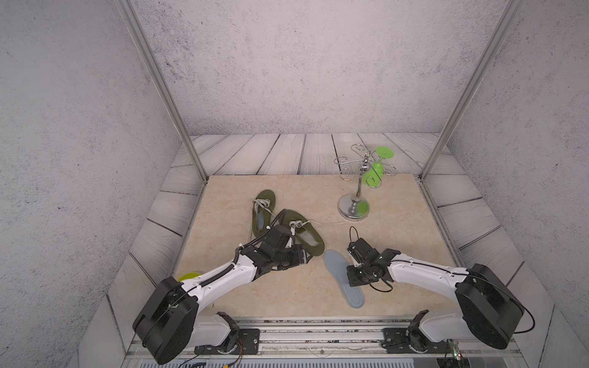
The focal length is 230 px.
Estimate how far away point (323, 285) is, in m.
0.869
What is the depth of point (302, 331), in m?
0.778
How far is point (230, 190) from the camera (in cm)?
118.9
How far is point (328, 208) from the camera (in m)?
1.108
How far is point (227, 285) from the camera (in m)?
0.517
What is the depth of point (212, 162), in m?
1.203
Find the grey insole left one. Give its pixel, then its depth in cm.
(336, 264), 92.2 cm
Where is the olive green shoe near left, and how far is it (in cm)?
(263, 205), 102.4 cm
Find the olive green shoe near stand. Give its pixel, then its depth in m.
(301, 228), 0.953 m
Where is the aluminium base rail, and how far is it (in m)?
(311, 338), 0.761 m
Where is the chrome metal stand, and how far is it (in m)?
(356, 206), 1.078 m
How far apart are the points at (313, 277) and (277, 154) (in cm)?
61.0
